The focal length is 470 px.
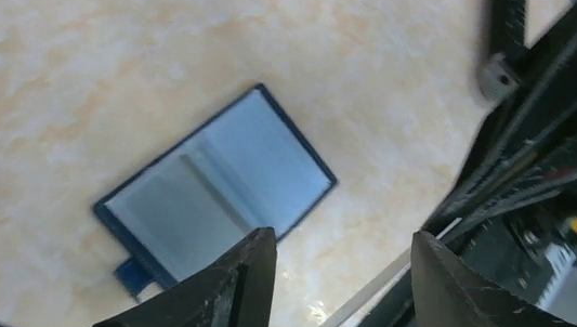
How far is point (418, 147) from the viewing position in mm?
447

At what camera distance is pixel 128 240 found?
12.19 inches

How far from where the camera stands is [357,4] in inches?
17.48

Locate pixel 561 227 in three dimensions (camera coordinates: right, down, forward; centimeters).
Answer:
(32.0, 7.5, 51.4)

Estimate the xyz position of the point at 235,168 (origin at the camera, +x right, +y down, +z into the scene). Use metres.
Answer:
(-0.038, 0.004, 0.348)

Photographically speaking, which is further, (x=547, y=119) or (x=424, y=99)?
(x=424, y=99)

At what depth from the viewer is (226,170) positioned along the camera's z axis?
34.4 centimetres

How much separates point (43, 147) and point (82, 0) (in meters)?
0.10

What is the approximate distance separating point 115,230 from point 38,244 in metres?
0.04

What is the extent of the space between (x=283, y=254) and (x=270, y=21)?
0.629 ft

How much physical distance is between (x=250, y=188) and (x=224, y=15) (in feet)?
0.46

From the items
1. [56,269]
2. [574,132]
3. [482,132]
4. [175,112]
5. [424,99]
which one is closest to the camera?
[574,132]

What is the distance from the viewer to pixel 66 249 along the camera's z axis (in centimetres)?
29.8

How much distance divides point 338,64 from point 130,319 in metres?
0.37

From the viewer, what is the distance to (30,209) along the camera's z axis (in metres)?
0.29

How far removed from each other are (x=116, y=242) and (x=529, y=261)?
1.373ft

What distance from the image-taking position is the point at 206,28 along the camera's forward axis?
1.208 ft

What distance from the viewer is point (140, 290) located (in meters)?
0.31

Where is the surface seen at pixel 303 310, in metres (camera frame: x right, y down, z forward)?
(0.012, 0.114, 0.361)

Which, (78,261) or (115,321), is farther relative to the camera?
(78,261)

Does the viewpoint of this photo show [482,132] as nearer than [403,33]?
Yes

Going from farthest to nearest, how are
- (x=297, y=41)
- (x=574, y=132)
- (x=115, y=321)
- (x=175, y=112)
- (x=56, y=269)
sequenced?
(x=297, y=41)
(x=175, y=112)
(x=56, y=269)
(x=574, y=132)
(x=115, y=321)

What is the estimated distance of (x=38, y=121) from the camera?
1.001 feet
